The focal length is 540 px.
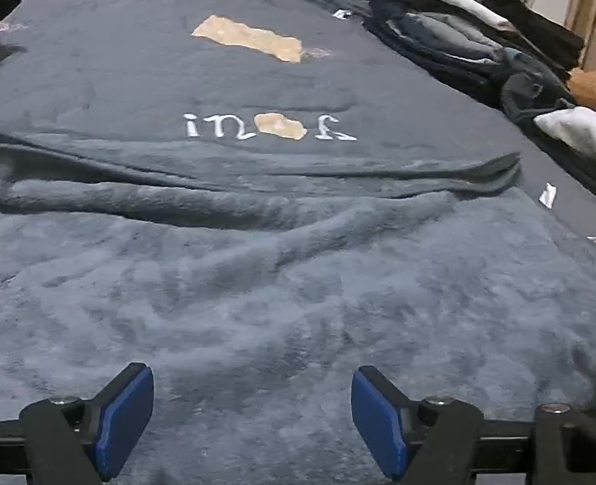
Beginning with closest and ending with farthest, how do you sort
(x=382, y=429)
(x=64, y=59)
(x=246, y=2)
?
1. (x=382, y=429)
2. (x=64, y=59)
3. (x=246, y=2)

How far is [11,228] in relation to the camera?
0.943ft

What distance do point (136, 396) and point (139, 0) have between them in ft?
3.359

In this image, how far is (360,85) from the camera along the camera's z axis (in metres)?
0.791

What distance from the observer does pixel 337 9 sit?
4.204 feet

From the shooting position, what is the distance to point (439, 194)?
0.444 metres

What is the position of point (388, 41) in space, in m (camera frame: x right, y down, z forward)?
(0.206, -0.442, 1.119)

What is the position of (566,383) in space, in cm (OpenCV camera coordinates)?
(16.0, 8.2, 28.2)

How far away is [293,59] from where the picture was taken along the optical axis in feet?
2.740

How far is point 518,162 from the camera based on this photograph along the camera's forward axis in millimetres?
522

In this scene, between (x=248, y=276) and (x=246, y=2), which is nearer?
(x=248, y=276)

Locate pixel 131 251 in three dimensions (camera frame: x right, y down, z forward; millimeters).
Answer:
(-94, 5, 296)

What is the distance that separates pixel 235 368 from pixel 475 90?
821mm

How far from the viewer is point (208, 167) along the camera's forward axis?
0.410 m

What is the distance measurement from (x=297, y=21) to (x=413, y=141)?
0.602 metres

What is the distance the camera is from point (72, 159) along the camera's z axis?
1.042 feet

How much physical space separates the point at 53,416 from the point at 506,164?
1.647ft

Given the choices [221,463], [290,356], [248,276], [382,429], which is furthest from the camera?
[248,276]

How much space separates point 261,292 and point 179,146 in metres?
0.211

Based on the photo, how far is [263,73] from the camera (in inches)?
29.02

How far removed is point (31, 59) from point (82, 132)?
224mm

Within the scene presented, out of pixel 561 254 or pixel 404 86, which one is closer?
pixel 561 254

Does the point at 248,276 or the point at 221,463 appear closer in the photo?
the point at 221,463
